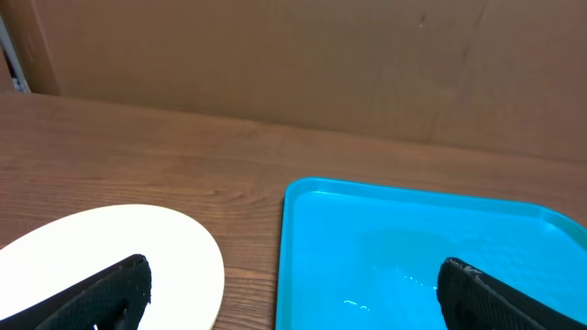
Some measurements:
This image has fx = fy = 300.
Input: With 9 cm more along my pointing direction, would I still be short of the tray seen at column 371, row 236?
Output: yes
Input: How far across, left or right, is the tray from the jaws?
Output: right: 9.2 cm
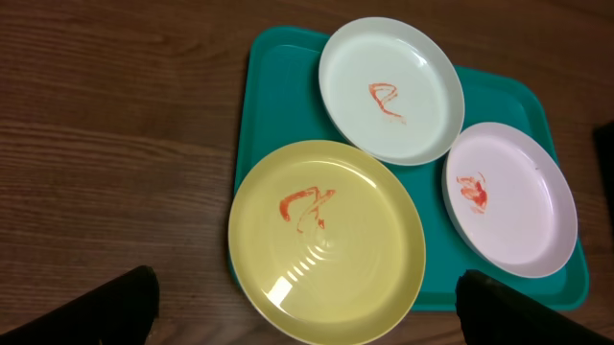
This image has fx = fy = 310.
Input: With 10 cm more along my pointing direction, would I still be short of the turquoise tray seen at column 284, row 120?
Output: yes
Input: How far across, left or right, is the turquoise tray from the jaws?
Output: left: 2.5 cm
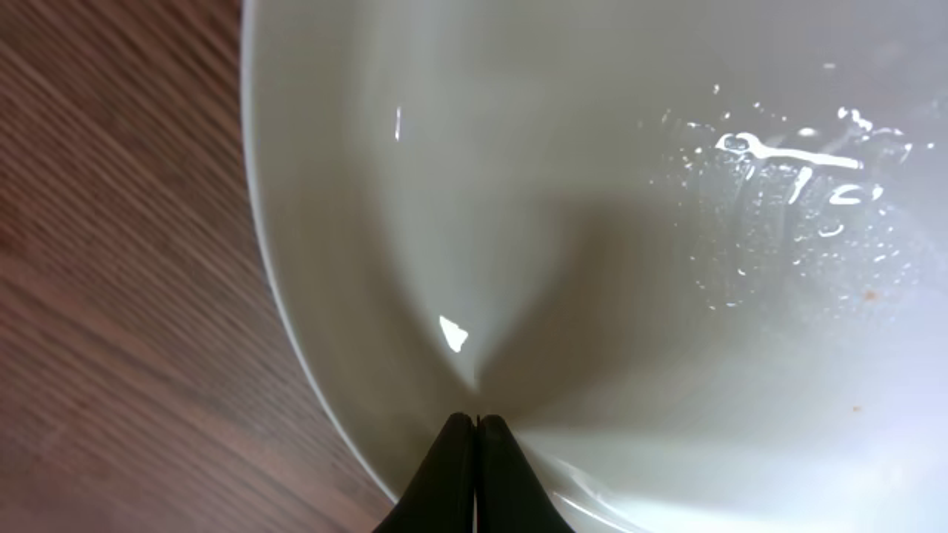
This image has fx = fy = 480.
Input: How far across, left or right, is the round white plate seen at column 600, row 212 from the jaws?
Output: right: 2.4 cm
